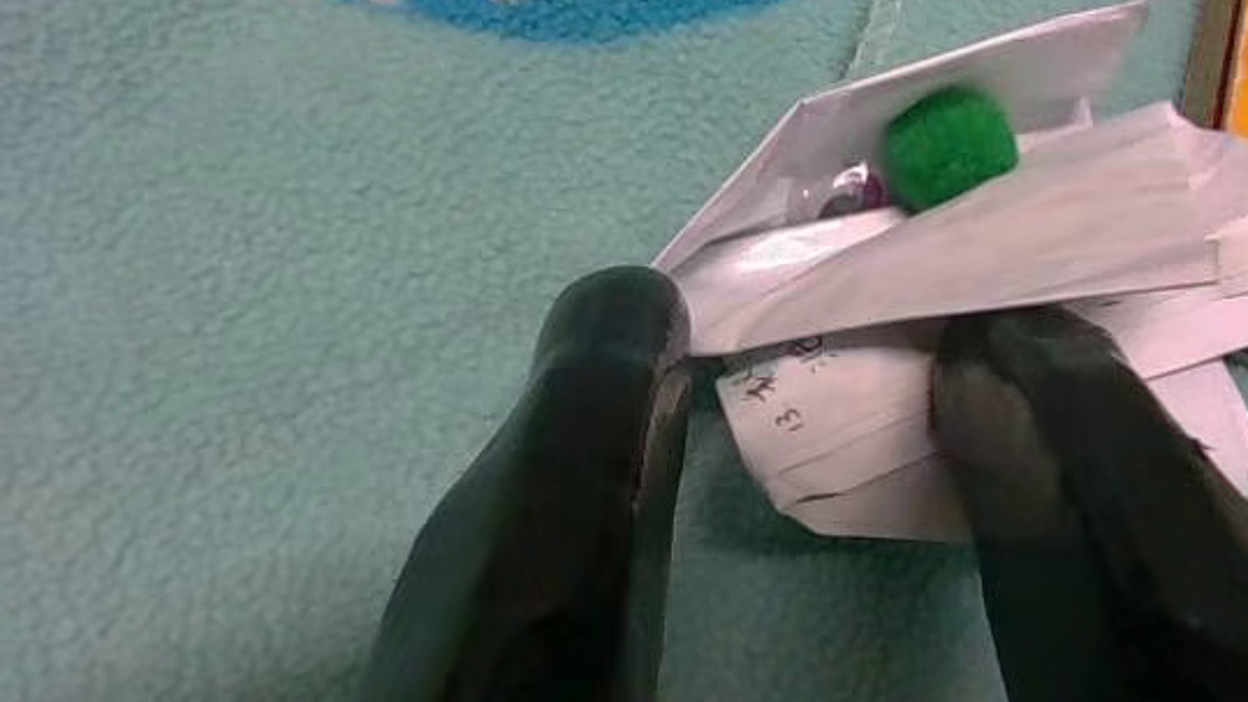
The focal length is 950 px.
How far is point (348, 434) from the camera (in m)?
0.106
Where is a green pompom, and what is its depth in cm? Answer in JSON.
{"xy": [950, 144], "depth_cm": 11.4}
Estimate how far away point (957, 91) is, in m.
0.118
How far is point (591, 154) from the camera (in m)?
0.117
